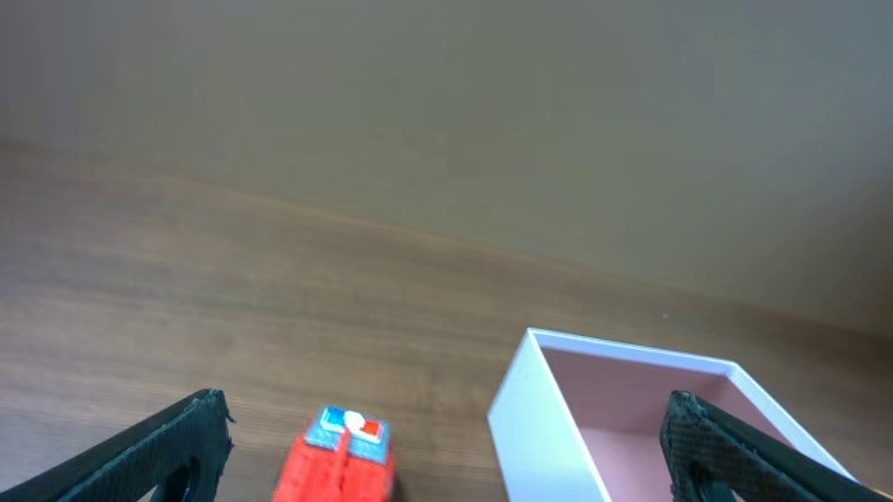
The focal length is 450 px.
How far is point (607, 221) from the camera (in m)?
0.653
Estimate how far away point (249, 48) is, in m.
0.511
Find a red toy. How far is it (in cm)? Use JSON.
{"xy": [339, 462], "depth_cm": 21.1}
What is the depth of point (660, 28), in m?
0.530
